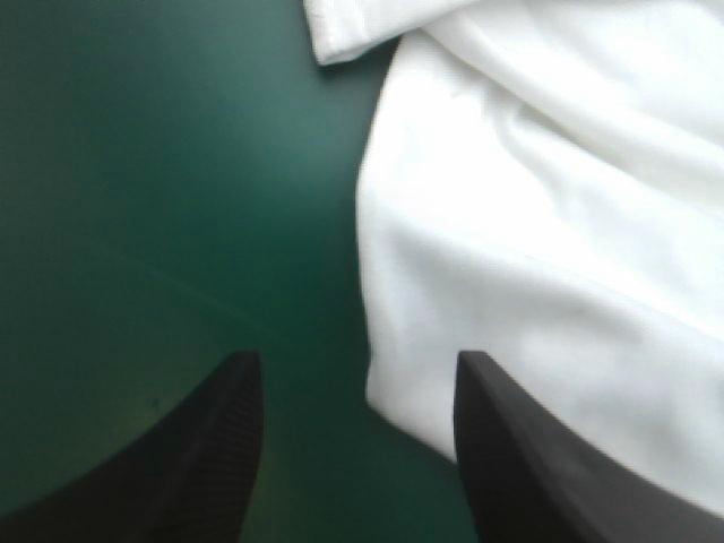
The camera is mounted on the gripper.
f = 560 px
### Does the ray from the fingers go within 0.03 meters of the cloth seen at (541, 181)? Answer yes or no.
no

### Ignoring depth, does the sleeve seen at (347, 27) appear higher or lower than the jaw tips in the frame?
In the frame, the sleeve seen at (347, 27) appears higher than the jaw tips.

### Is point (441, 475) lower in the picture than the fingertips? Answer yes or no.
Yes.

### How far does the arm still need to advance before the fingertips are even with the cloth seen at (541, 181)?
It's 67 millimeters.

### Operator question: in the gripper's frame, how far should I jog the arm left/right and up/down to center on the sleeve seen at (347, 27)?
The gripper should go 4 millimeters left and 73 millimeters up.

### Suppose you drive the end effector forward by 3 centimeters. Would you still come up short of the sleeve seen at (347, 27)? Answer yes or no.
yes

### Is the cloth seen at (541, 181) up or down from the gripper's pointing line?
For pointing at the cloth seen at (541, 181), the required vertical shift in the gripper's frame is up.

